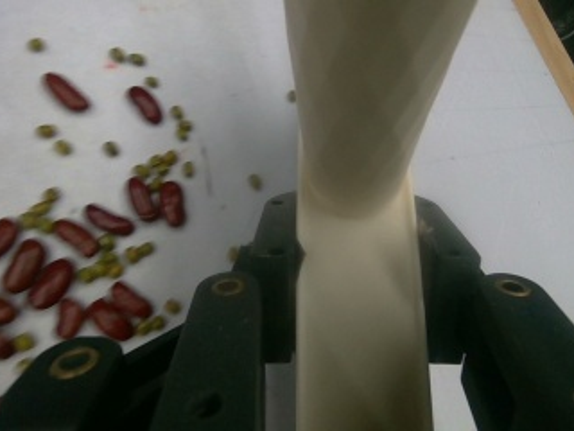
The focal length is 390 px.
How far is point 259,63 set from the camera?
18.2cm

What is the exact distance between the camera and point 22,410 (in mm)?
52

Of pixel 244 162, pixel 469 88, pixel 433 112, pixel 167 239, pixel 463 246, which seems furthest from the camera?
pixel 469 88

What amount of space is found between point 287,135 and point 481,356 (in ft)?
0.417

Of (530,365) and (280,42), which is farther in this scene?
(280,42)

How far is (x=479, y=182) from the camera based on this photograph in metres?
0.214

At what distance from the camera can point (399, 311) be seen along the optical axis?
78 mm

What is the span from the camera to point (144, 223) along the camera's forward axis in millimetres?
137

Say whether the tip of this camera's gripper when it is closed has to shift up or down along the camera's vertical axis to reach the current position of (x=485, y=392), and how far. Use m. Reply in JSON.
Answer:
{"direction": "down", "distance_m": 0.024}

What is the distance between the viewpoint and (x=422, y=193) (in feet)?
0.634

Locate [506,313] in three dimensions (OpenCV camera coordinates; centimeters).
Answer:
(3.7, 1.6, 6.2)

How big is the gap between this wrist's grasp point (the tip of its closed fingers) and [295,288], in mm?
34

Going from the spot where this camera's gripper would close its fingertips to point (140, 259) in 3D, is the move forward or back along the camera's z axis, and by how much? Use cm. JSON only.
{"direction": "forward", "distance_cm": 2.0}

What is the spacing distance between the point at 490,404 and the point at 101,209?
12.2 centimetres

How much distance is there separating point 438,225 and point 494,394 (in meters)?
0.038

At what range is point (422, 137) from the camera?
208mm

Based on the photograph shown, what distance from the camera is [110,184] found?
13.8 cm

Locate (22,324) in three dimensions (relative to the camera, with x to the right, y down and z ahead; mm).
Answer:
(-74, 30, 114)

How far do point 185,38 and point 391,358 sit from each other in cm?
15.6

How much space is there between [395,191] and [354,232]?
14mm

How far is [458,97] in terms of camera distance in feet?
0.768

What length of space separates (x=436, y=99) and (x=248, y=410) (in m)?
0.221

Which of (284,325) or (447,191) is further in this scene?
(447,191)

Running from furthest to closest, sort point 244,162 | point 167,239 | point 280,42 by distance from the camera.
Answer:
1. point 280,42
2. point 244,162
3. point 167,239

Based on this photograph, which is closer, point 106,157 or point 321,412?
point 321,412

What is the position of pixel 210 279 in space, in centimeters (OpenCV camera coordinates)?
(-1.5, 1.2, 7.7)

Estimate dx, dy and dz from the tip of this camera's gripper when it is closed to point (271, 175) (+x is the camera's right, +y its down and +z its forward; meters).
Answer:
(-0.024, -0.023, 0.052)
